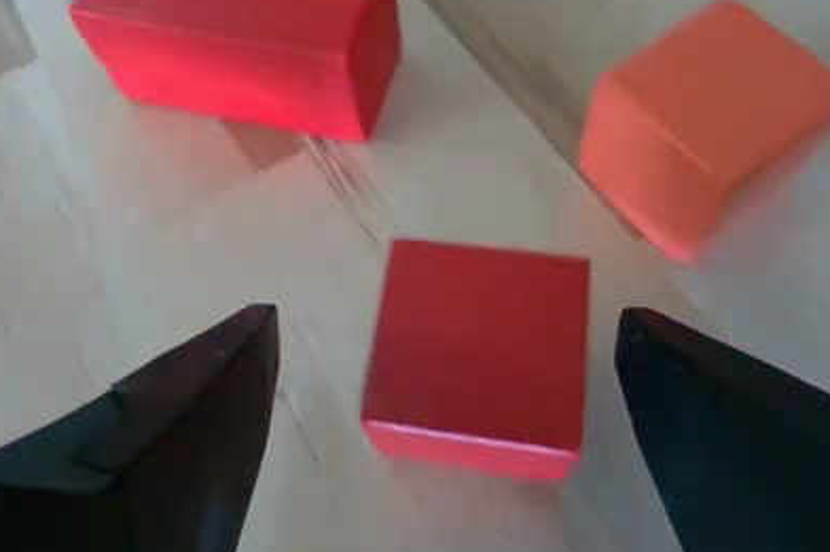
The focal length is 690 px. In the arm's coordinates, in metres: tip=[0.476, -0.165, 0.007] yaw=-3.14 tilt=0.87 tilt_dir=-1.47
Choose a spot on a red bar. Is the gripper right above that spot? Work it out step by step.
Red bar: pixel (240, 26)
Going straight down, the gripper lands at: (461, 341)
Error right in the picture ≈ -0.039 m
Error up in the picture ≈ 0.060 m
Picture right, in the arm's axes = (cos(yaw), sin(yaw)) = (cos(-3.14), sin(-3.14)) = (-1.000, -0.002)
Picture up, in the arm's axes = (-sin(yaw), cos(yaw)) = (0.002, -1.000)
Move = error right · picture right + error up · picture up = -0.039 · (-1.000, -0.002) + 0.060 · (0.002, -1.000) = (0.039, -0.060) m
New position = tip + move = (0.476, -0.165) + (0.039, -0.060) = (0.515, -0.225) m
Distance to move = √(0.039² + (-0.060)²) = 0.072 m
Lined up (within 0.02 m)? 0.072 ≥ 0.02, so no
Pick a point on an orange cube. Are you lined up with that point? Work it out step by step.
Orange cube: pixel (712, 121)
Going straight down, the gripper lands at: (461, 341)
Error right in the picture ≈ 0.042 m
Error up in the picture ≈ 0.031 m
Picture right, in the arm's axes = (cos(yaw), sin(yaw)) = (cos(-3.14), sin(-3.14)) = (-1.000, -0.002)
Picture up, in the arm's axes = (-sin(yaw), cos(yaw)) = (0.002, -1.000)
Move = error right · picture right + error up · picture up = 0.042 · (-1.000, -0.002) + 0.031 · (0.002, -1.000) = (-0.042, -0.031) m
New position = tip + move = (0.476, -0.165) + (-0.042, -0.031) = (0.434, -0.196) m
Distance to move = √((-0.042)² + (-0.031)²) = 0.052 m
Lined up (within 0.02 m)? 0.052 ≥ 0.02, so no
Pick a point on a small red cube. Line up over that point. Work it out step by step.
Small red cube: pixel (477, 356)
Going straight down, the gripper lands at: (461, 341)
Error right in the picture ≈ 0.002 m
Error up in the picture ≈ -0.006 m
Picture right, in the arm's axes = (cos(yaw), sin(yaw)) = (cos(-3.14), sin(-3.14)) = (-1.000, -0.002)
Picture up, in the arm's axes = (-sin(yaw), cos(yaw)) = (0.002, -1.000)
Move = error right · picture right + error up · picture up = 0.002 · (-1.000, -0.002) + (-0.006) · (0.002, -1.000) = (-0.002, 0.006) m
New position = tip + move = (0.476, -0.165) + (-0.002, 0.006) = (0.474, -0.159) m
Distance to move = √((-0.002)² + 0.006²) = 0.006 m
Already lined up (within 0.02 m)? 0.006 < 0.02, so yes
